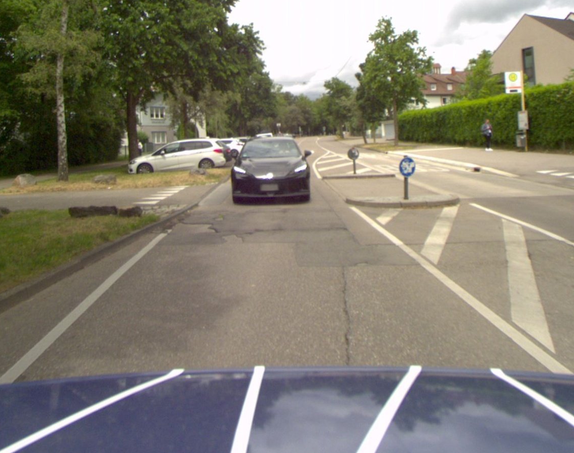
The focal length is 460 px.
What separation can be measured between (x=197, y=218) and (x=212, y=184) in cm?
669

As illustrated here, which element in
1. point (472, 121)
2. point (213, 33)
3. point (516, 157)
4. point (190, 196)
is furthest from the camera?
point (472, 121)

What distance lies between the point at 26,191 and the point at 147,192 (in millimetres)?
4424

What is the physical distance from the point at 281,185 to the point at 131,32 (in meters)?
11.7

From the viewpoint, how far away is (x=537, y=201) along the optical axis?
12.1 meters

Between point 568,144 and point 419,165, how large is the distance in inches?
265

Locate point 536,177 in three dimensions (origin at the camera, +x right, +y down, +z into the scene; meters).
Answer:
(8.34, -1.73, 16.04)

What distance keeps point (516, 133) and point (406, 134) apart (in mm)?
22654

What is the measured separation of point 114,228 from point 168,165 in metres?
13.4

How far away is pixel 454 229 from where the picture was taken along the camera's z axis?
903cm

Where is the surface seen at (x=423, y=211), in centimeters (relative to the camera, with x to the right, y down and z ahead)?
(316, -43, 1114)

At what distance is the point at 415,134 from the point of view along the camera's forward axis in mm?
42969

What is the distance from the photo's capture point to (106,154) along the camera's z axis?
3360 cm

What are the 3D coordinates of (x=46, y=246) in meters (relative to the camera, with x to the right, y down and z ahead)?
(-3.48, 0.27, 6.64)

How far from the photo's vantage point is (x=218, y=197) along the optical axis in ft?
40.7

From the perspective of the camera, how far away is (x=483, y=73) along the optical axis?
127 feet

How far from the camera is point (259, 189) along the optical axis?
9880mm

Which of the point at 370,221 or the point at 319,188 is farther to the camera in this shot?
the point at 319,188

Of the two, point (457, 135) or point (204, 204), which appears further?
point (457, 135)

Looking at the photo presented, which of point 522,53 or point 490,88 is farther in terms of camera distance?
point 522,53

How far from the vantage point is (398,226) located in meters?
9.45

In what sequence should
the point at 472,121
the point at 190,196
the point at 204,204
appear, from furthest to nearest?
the point at 472,121, the point at 190,196, the point at 204,204

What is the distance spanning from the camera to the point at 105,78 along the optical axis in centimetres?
1858
